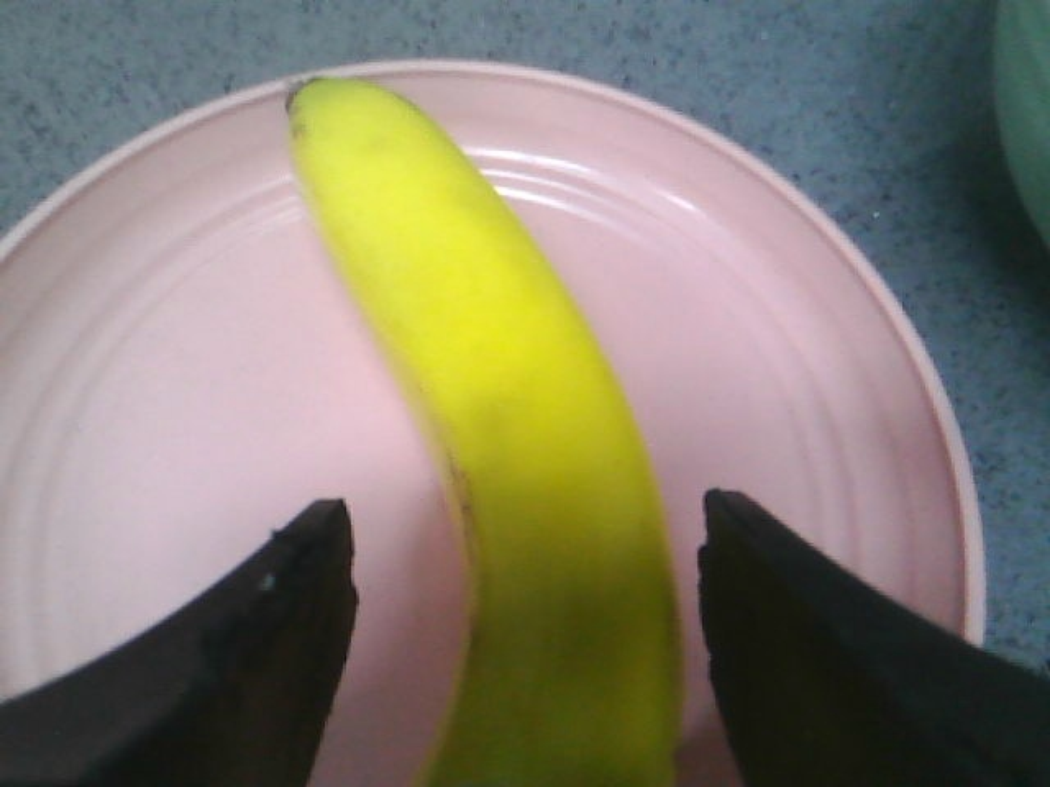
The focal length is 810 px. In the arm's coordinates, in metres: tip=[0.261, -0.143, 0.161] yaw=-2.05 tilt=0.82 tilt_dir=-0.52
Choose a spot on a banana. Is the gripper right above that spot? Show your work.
Banana: pixel (493, 425)
Spot straight below the gripper: (518, 600)
Offset right in the picture ≈ -0.005 m
Offset up in the picture ≈ 0.029 m
Picture right, in the arm's axes = (cos(yaw), sin(yaw)) = (cos(-2.05), sin(-2.05)) = (-0.461, -0.887)
Picture up, in the arm's axes = (-sin(yaw), cos(yaw)) = (0.887, -0.461)
Move = offset right × picture right + offset up × picture up = -0.005 × (-0.461, -0.887) + 0.029 × (0.887, -0.461) = (0.028, -0.009) m
New position = tip + move = (0.261, -0.143) + (0.028, -0.009) = (0.289, -0.152) m
Distance to move = √(0.028² + (-0.009)²) = 0.029 m
Lined up (within 0.02 m)? 0.029 ≥ 0.02, so no
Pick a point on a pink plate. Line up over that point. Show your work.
Pink plate: pixel (789, 328)
Spot straight below the gripper: (518, 600)
Offset right in the picture ≈ 0.064 m
Offset up in the picture ≈ 0.070 m
Picture right, in the arm's axes = (cos(yaw), sin(yaw)) = (cos(-2.05), sin(-2.05)) = (-0.461, -0.887)
Picture up, in the arm's axes = (-sin(yaw), cos(yaw)) = (0.887, -0.461)
Move = offset right × picture right + offset up × picture up = 0.064 × (-0.461, -0.887) + 0.070 × (0.887, -0.461) = (0.033, -0.089) m
New position = tip + move = (0.261, -0.143) + (0.033, -0.089) = (0.294, -0.232) m
Distance to move = √(0.033² + (-0.089)²) = 0.095 m
Already lined up (within 0.02 m)? 0.095 ≥ 0.02, so no
